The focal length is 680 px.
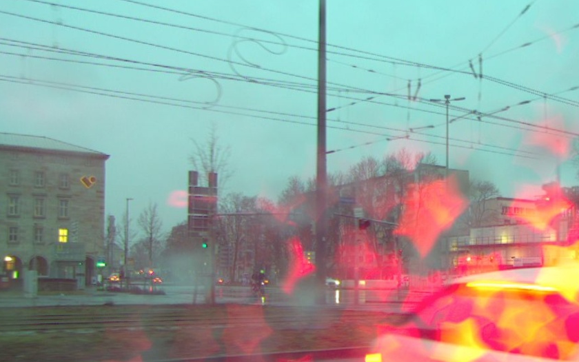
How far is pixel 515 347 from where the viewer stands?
2.99 m

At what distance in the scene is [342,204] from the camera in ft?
82.4

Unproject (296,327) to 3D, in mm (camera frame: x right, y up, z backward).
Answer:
(119, -2578, -12258)

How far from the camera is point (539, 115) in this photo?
55.0 ft

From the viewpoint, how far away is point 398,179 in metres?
24.9

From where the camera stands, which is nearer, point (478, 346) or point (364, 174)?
point (478, 346)

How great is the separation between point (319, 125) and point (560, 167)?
12.2 m

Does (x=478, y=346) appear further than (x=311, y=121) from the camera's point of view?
No

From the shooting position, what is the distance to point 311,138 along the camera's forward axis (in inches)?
991

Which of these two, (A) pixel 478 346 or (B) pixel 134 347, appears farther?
(B) pixel 134 347

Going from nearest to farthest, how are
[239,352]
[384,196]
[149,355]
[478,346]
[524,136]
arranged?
[478,346] < [149,355] < [239,352] < [524,136] < [384,196]

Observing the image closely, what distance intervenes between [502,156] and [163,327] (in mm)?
9509

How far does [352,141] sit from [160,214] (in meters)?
24.9

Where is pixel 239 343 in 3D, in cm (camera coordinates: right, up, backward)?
(-76, -235, -1011)

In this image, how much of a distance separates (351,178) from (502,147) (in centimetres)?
838

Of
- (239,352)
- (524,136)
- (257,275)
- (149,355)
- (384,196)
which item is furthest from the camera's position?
(257,275)

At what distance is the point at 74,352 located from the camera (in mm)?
8966

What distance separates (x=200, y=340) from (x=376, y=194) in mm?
15522

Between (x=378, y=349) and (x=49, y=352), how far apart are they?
6.45 m

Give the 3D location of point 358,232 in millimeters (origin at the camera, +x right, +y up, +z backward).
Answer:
(2567, -1843, -24915)

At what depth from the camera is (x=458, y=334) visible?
3276 millimetres

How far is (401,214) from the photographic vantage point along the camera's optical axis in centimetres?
2477

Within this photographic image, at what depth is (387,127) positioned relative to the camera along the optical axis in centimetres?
2464
